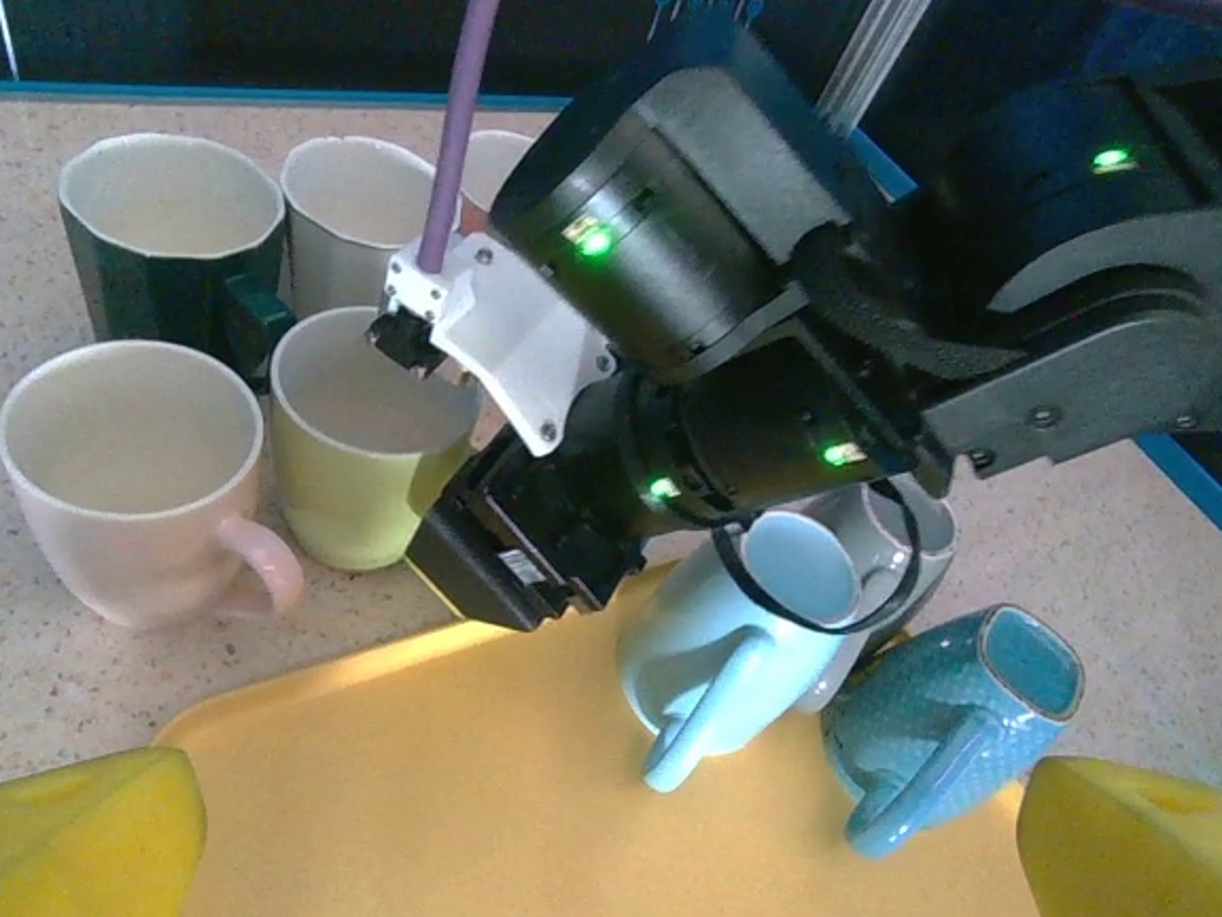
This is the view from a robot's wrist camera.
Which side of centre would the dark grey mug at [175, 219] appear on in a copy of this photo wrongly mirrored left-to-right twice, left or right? Left.
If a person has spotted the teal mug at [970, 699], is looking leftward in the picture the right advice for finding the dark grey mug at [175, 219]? Yes.
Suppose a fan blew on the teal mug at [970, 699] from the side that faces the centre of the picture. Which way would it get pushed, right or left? Right.
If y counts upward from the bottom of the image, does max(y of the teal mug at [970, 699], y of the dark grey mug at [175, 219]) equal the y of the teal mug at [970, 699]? No.
